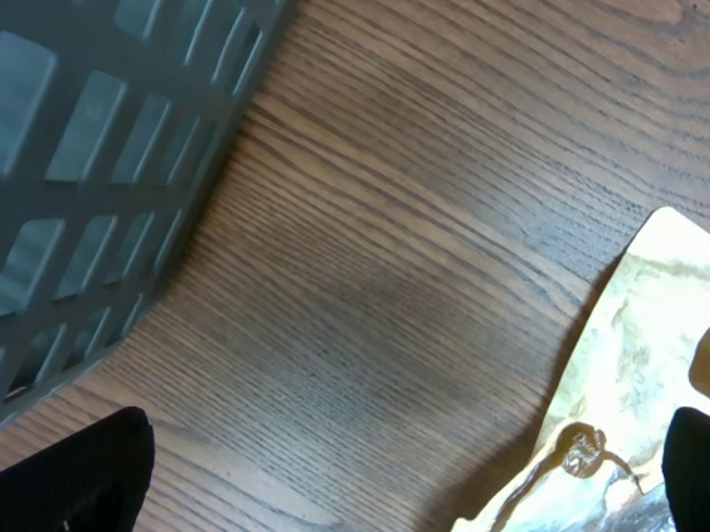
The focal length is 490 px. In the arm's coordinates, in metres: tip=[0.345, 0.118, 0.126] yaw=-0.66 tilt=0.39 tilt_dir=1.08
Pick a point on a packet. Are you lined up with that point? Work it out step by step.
Packet: pixel (706, 338)
Where the gripper would land: (417, 317)
Gap right in the image ≈ 0.121 m
Gap up in the image ≈ -0.002 m
Image right, in the arm's axes = (cos(yaw), sin(yaw)) = (cos(-0.66), sin(-0.66)) = (0.790, -0.613)
Image up, in the arm's axes = (-sin(yaw), cos(yaw)) = (0.613, 0.790)
Move = gap right × image right + gap up × image up = 0.121 × (0.790, -0.613) + (-0.002) × (0.613, 0.790) = (0.094, -0.076) m
Goal = tip + move = (0.345, 0.118) + (0.094, -0.076) = (0.439, 0.042) m
Length of the move = √(0.094² + (-0.076)²) = 0.121 m
Lined up (within 0.02 m)? 0.121 ≥ 0.02, so no
